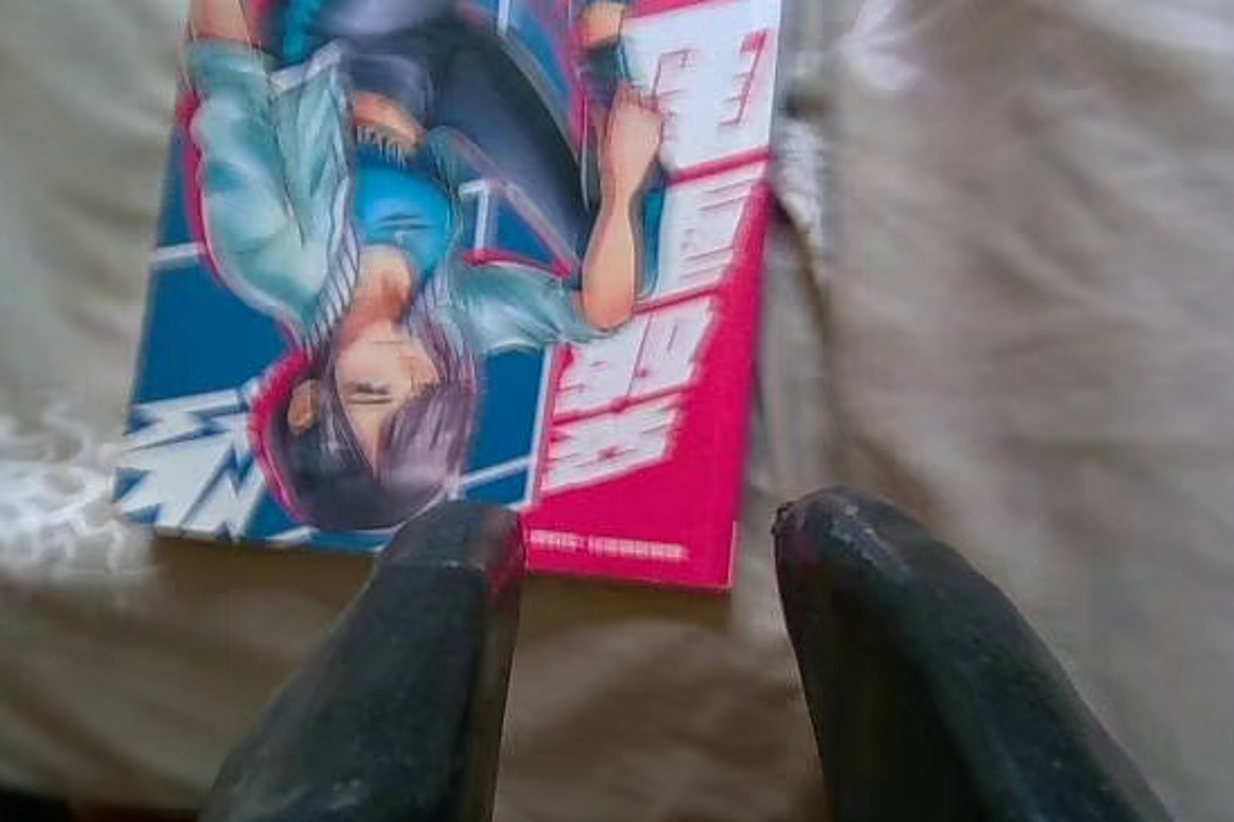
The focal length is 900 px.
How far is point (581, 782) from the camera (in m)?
0.24
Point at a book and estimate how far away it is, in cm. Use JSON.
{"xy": [459, 250], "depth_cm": 21.8}
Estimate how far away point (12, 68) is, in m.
0.23
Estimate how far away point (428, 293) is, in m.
0.22
